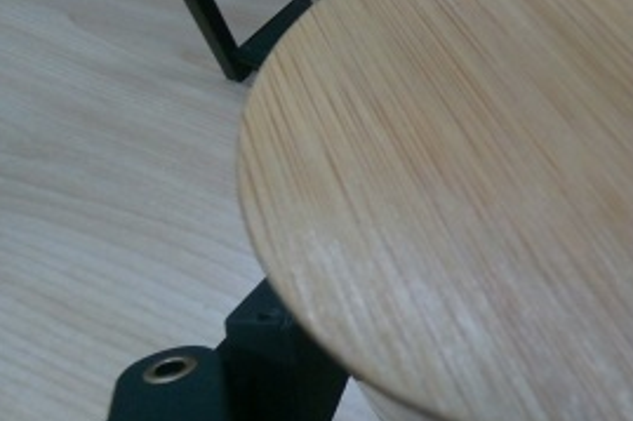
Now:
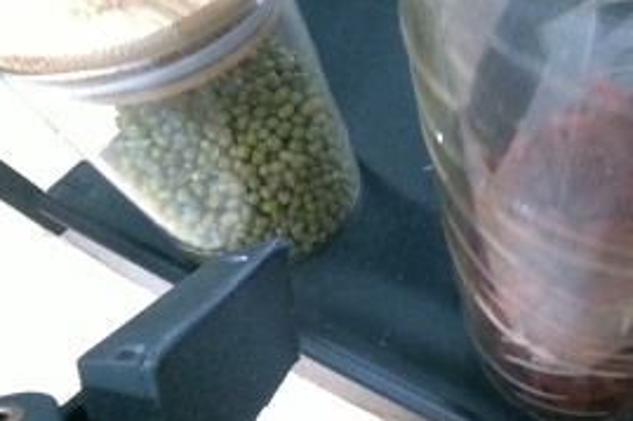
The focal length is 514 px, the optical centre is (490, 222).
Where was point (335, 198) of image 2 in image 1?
hidden
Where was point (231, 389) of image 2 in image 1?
on the gripper
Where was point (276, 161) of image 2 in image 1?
hidden
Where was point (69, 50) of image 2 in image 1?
out of view
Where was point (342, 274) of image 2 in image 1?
hidden
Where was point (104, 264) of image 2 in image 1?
hidden
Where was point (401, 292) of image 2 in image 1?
hidden
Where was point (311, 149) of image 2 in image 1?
hidden
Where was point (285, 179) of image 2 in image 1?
hidden
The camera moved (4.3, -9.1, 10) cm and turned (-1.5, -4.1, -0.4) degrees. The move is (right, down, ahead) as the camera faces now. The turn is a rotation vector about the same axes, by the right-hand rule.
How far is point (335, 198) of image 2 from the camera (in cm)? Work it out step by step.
Same point in image 1: hidden, so can't triangulate
Depth by eye ≈ 16.3 cm
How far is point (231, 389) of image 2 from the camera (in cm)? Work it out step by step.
Same point in image 1: it moves with the camera, so can't triangulate
Depth by eye ≈ 7.0 cm
